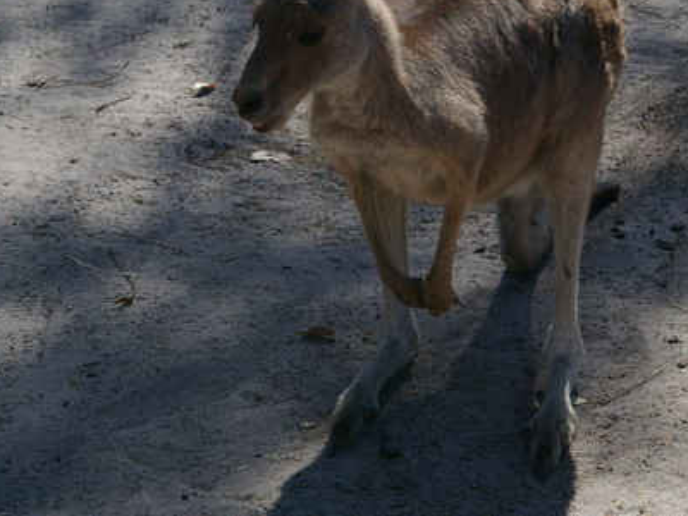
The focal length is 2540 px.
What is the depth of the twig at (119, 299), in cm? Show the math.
Edges: (68, 254), (126, 306)
Real span ≈ 9.1 cm
Span in pixels = √((126 − 68)² + (306 − 254)²) = 78 px
Distance = focal length × real span / span in pixels = 2540 × 9.1 / 78 = 296.3 cm
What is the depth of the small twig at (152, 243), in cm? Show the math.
Edges: (116, 231), (191, 254)
Real span ≈ 9.4 cm
Span in pixels = √((191 − 116)² + (254 − 231)²) = 78 px
Distance = focal length × real span / span in pixels = 2540 × 9.4 / 78 = 306.1 cm
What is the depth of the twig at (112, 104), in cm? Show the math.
Edges: (93, 112), (130, 94)
Real span ≈ 5.5 cm
Span in pixels = √((130 − 93)² + (112 − 94)²) = 41 px
Distance = focal length × real span / span in pixels = 2540 × 5.5 / 41 = 340.7 cm
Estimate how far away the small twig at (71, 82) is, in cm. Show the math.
Edges: (25, 86), (129, 66)
Real span ≈ 14.6 cm
Span in pixels = √((129 − 25)² + (86 − 66)²) = 106 px
Distance = focal length × real span / span in pixels = 2540 × 14.6 / 106 = 349.8 cm
